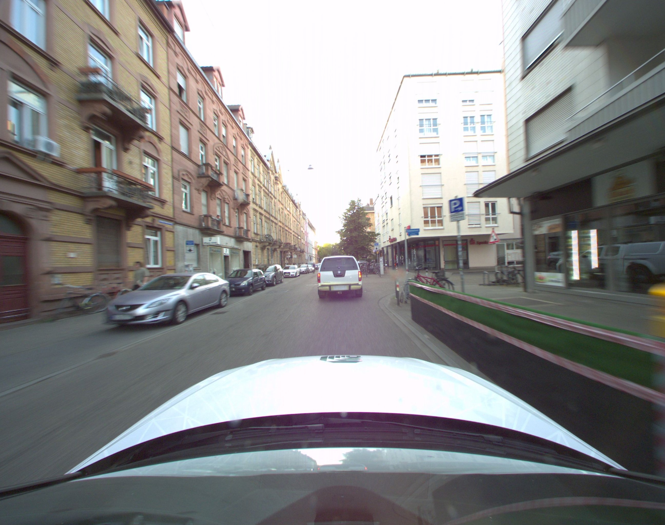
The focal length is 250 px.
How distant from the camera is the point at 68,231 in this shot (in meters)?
8.74

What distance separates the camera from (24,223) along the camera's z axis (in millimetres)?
7667

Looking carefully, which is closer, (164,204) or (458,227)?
(164,204)

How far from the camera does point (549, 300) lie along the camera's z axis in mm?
7195

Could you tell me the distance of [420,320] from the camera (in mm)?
5898

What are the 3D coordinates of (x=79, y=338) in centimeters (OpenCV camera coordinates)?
(-613, 182, 592)

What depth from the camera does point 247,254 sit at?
27410 millimetres

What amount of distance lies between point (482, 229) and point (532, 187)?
52.4 feet

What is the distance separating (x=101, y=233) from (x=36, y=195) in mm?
2509

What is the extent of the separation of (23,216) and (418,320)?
38.8ft

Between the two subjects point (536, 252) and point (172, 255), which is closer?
point (536, 252)

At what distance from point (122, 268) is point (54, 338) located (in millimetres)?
5575

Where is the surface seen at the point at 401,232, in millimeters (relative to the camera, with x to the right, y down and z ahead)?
(6785, -2942, 26378)

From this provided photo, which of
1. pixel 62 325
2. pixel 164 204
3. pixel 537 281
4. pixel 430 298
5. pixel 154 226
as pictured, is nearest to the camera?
pixel 430 298

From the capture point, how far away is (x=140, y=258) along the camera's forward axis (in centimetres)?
1188

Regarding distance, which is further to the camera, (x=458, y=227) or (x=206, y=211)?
(x=458, y=227)

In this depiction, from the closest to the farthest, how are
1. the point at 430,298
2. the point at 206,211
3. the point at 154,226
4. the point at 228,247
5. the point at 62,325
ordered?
the point at 430,298 < the point at 62,325 < the point at 154,226 < the point at 206,211 < the point at 228,247

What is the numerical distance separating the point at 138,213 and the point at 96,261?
2.65 meters

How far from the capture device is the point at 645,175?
5.56 metres

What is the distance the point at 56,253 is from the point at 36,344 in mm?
4345

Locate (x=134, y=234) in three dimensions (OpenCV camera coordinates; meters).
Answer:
(-9.44, -1.23, 11.60)

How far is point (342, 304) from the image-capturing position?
8.96 metres

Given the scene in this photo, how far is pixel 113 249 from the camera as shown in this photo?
10.6 meters
